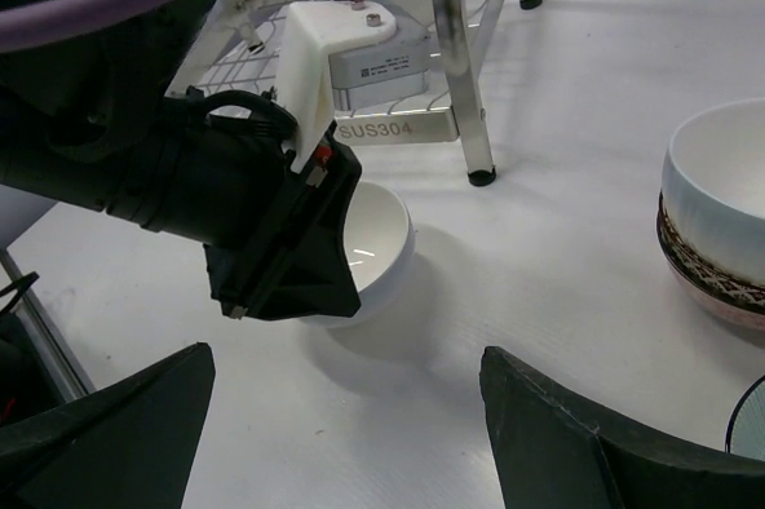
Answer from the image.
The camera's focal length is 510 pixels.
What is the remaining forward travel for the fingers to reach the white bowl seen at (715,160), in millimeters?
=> 140 mm
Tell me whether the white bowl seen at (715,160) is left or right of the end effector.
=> Right
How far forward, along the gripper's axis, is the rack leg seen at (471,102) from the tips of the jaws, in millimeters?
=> 267 mm
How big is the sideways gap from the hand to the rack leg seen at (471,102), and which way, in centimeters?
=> 8.4 cm to the right
